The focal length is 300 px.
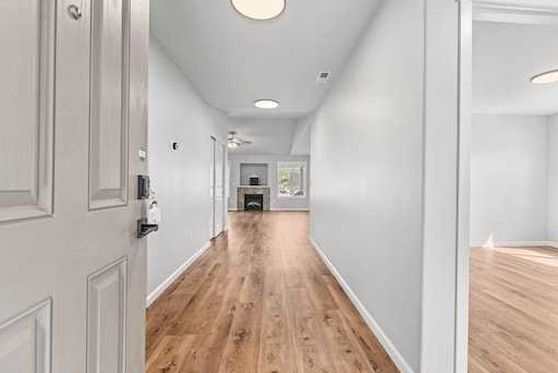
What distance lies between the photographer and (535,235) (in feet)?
17.8

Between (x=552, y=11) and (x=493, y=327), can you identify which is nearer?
(x=552, y=11)

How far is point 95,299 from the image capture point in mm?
805

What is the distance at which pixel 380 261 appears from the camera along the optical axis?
2081mm

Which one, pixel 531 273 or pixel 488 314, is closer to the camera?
pixel 488 314

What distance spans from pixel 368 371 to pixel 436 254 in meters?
0.82

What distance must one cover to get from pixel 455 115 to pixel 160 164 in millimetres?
2555

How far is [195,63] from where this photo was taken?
335 cm

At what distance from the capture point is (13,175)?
554mm

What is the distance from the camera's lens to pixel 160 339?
2.14 metres

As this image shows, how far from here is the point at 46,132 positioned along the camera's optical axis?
2.05 feet

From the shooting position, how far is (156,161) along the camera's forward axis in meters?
2.87

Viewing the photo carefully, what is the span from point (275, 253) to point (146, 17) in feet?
13.3

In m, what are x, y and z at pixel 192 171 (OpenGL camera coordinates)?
(-1.18, 0.21, -4.17)

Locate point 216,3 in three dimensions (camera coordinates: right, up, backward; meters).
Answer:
(-0.45, 1.34, -2.20)

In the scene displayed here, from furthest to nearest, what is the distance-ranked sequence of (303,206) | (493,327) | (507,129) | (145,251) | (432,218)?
(303,206) > (507,129) > (493,327) > (432,218) > (145,251)

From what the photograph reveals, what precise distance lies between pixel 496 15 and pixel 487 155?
15.6 ft

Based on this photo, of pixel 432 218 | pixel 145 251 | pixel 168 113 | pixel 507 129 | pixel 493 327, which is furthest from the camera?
pixel 507 129

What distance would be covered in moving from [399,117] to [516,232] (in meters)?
5.44

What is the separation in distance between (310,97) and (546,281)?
3850mm

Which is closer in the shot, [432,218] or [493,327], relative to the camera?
[432,218]

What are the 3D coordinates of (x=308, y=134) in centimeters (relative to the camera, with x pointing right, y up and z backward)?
(75, 127, -720)

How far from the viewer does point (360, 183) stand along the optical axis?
8.55 ft
